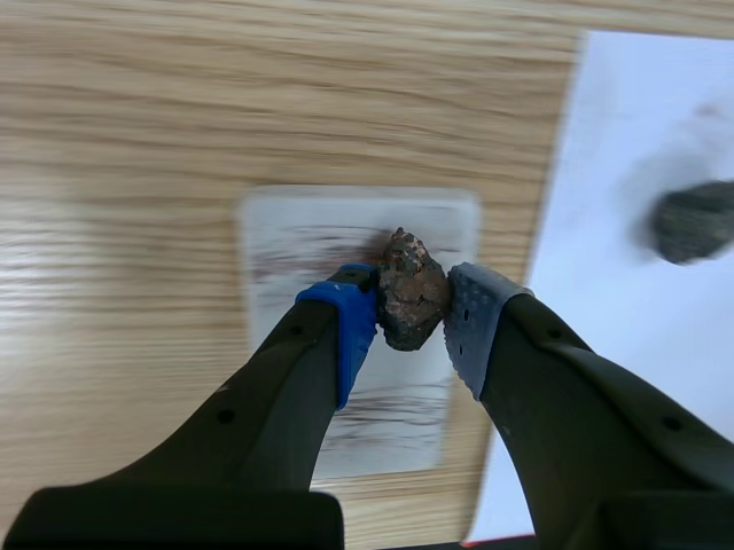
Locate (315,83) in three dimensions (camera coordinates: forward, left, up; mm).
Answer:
(107, 13, 48)

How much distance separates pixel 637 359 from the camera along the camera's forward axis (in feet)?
0.534

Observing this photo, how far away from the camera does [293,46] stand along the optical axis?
0.338 feet

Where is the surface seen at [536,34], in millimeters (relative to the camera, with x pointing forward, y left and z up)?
(108, -40, 60)

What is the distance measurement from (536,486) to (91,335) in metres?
0.128

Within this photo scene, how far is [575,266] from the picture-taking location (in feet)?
0.461

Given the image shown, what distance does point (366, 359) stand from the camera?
5.39 inches

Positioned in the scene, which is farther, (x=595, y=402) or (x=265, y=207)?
(x=265, y=207)

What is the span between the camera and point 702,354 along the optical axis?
6.54 inches

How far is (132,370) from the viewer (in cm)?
13.9

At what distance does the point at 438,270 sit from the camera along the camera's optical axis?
0.461 feet

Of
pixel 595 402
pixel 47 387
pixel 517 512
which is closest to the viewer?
pixel 595 402

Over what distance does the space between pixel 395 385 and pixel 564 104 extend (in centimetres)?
9.4

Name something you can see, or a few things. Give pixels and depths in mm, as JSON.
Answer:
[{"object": "rough brown mineral", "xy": [410, 290], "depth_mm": 137}, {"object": "white streak plate", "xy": [301, 235], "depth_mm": 116}]

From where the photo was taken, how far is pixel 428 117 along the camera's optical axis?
114mm

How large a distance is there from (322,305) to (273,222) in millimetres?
24

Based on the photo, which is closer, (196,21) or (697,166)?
(196,21)

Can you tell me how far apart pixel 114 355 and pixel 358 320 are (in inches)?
2.97
